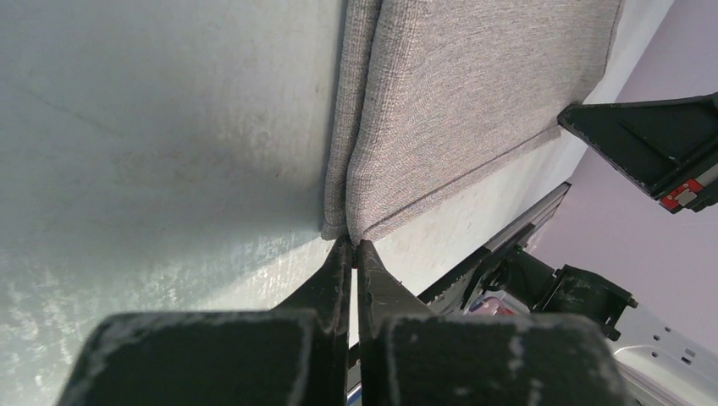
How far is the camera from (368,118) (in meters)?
0.122

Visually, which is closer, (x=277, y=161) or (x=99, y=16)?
(x=99, y=16)

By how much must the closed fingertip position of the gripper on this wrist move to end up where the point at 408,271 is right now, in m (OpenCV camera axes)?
(0.036, 0.030, 0.111)

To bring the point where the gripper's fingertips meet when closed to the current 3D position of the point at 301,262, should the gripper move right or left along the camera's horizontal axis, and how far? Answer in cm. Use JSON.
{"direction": "left", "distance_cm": 2.3}

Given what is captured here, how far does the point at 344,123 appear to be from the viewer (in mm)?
121

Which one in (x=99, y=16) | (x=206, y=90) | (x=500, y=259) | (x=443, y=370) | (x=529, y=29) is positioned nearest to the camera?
(x=443, y=370)

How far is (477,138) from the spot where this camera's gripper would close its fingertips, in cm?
9.5

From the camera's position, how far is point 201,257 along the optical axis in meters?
0.110

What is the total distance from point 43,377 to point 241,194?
0.067 metres

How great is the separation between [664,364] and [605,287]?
0.091 m

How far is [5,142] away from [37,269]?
0.097 ft

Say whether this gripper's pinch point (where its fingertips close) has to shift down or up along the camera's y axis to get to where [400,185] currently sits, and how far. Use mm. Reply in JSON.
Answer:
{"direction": "up", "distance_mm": 26}

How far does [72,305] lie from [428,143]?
0.442ft

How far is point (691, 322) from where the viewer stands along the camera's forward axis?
64.2cm

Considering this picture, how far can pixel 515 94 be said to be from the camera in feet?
0.665

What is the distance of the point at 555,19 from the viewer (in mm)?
199

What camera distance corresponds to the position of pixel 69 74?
65mm

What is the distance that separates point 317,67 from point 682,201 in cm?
24.1

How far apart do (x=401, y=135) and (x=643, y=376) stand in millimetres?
452

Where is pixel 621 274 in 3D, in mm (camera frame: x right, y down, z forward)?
(505, 135, 699)

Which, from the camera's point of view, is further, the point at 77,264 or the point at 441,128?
the point at 441,128

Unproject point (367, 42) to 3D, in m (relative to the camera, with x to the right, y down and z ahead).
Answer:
(0.002, -0.049, 0.110)

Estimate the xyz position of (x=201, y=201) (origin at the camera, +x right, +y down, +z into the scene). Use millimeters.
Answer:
(-44, -1, 99)

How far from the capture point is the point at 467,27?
14.2cm

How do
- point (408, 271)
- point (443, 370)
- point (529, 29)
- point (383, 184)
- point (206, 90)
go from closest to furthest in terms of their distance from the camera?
point (443, 370) → point (206, 90) → point (383, 184) → point (529, 29) → point (408, 271)

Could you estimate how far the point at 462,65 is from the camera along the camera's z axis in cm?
15.1
